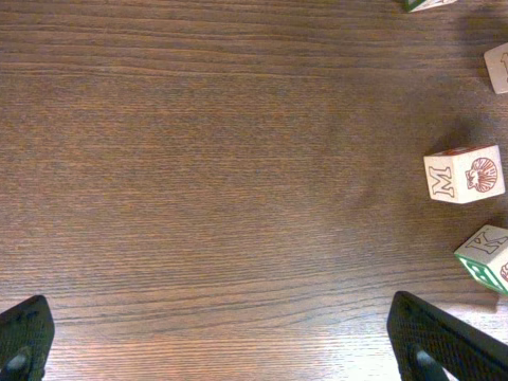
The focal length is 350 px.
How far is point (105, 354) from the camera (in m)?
0.23
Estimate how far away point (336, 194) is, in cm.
23.3
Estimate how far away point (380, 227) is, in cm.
23.6
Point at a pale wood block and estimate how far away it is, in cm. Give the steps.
Pixel: (463, 169)
Edge pixels: (459, 149), (469, 201)
Span in the image = sqrt((469 - 459)^2 + (201 - 149)^2) = 53 px
True span: about 3.2 cm
Depth = focal length * true span / span in the image = 350 * 3.2 / 53 = 21.1 cm
